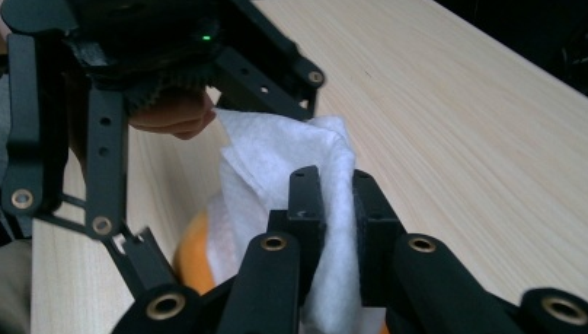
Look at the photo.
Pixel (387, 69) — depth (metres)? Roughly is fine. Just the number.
0.40
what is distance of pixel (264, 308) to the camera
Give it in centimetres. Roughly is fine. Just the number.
5
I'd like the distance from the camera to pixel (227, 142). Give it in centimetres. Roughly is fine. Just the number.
29
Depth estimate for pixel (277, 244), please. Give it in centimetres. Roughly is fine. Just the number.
7
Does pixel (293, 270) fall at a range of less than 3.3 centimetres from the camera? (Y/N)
N
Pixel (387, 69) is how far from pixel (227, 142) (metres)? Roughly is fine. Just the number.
0.23
